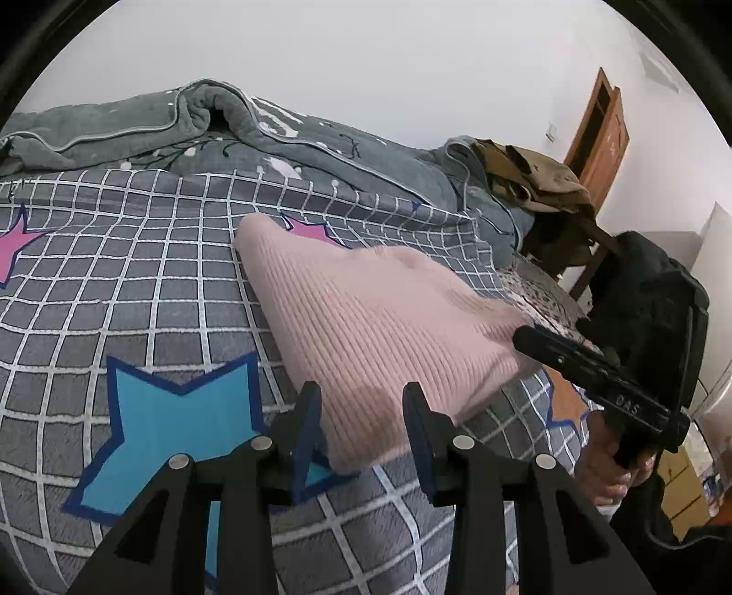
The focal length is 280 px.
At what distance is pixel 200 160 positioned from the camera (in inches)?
12.85

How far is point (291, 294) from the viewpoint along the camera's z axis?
0.612 feet

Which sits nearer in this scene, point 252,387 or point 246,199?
point 252,387

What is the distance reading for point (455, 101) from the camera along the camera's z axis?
0.762 meters

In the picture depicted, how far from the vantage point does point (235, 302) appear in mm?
236

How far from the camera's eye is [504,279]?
27.41 inches

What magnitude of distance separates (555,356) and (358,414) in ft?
0.433

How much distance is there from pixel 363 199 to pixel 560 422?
0.461 metres

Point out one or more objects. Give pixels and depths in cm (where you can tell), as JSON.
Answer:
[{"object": "pink ribbed knit garment", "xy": [366, 321], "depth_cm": 16.7}, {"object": "wooden door", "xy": [600, 128]}, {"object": "grey-green quilt", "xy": [229, 128], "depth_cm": 36.5}, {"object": "grey checked bed sheet", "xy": [137, 297], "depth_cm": 18.8}]

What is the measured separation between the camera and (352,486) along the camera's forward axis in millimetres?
143

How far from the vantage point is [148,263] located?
8.89 inches

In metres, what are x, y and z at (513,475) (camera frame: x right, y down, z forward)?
(0.044, 0.045, 0.064)

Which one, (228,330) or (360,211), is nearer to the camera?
(228,330)

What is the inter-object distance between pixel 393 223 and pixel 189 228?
0.379 meters

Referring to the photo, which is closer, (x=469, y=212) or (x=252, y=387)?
(x=252, y=387)

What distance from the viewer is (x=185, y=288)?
0.222m

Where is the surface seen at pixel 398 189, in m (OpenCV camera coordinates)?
(0.073, -0.261, 0.524)

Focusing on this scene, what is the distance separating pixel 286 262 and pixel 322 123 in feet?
1.732
